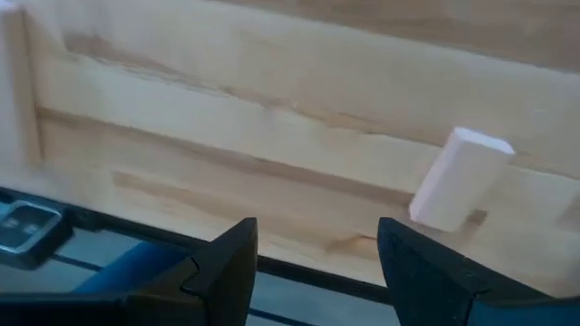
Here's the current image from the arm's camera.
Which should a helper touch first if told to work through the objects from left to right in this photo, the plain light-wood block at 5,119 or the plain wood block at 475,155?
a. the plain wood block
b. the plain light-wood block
b

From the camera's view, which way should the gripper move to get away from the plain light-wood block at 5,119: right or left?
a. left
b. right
b

